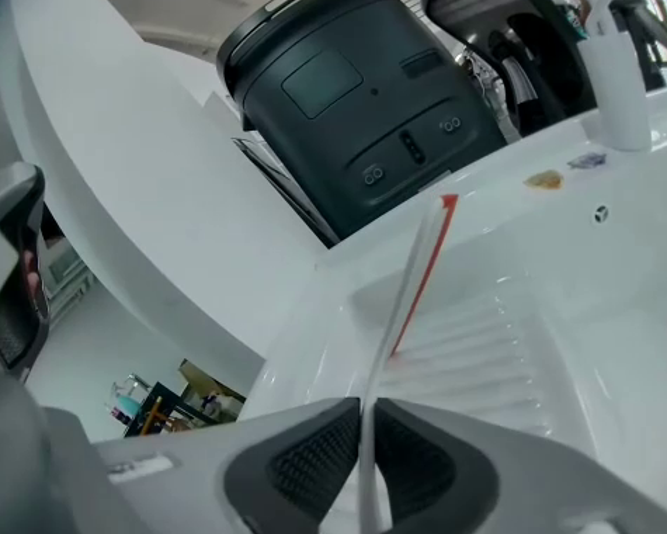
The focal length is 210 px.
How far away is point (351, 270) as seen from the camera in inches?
10.28

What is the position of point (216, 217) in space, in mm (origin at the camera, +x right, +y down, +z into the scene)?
(-143, -62, 249)

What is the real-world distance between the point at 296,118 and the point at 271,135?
94 mm

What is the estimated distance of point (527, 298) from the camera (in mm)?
113

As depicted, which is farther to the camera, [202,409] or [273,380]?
[202,409]

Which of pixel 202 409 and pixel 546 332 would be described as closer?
pixel 546 332

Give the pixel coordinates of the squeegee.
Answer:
(409, 284)

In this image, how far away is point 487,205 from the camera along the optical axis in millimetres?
176

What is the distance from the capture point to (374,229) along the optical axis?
286 millimetres

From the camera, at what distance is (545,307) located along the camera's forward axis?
101mm

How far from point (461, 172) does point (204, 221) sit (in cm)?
30.7

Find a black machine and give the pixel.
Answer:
[336, 85]

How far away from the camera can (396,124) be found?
16.95 inches

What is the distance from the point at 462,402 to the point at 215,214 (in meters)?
0.311

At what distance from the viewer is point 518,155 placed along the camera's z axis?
172 mm

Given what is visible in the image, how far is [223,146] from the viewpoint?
1.004 ft

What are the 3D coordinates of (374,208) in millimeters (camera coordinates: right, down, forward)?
(101, -149, 525)

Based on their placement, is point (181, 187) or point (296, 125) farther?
point (296, 125)

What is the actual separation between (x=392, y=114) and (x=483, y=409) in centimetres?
55.0
